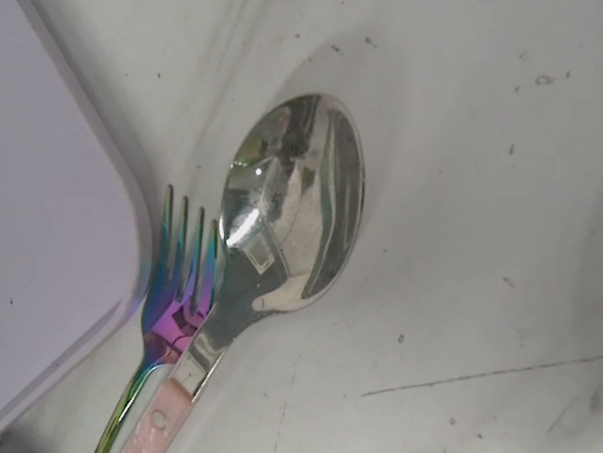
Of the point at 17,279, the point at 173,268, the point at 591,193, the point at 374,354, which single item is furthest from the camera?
the point at 17,279

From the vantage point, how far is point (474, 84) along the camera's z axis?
133 millimetres

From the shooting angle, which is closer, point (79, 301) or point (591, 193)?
point (591, 193)

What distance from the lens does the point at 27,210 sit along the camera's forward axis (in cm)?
19.3

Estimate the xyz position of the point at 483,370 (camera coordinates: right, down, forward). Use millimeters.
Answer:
(50, 37, 133)

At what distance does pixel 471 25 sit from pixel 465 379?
85 millimetres

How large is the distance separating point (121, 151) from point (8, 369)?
96mm

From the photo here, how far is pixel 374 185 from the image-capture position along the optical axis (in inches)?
5.66

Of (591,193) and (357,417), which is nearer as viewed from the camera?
(591,193)

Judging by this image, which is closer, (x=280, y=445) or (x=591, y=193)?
(x=591, y=193)

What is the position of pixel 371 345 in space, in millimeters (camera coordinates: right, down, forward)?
(21, 33, 146)

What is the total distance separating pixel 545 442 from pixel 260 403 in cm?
8.5

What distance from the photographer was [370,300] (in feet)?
0.478

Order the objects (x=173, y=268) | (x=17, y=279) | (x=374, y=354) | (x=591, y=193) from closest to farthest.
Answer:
(x=591, y=193)
(x=374, y=354)
(x=173, y=268)
(x=17, y=279)

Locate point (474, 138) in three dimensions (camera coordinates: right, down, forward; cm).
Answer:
(4.5, -2.0, 13.4)

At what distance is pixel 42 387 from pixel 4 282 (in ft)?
0.130

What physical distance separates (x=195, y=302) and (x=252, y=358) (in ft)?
0.080

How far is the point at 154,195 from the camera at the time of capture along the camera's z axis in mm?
172

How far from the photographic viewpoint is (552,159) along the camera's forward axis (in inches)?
4.97

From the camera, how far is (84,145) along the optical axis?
0.596 feet

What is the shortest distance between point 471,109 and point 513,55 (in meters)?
0.015

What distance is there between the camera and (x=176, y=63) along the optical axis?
167mm

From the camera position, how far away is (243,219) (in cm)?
14.0
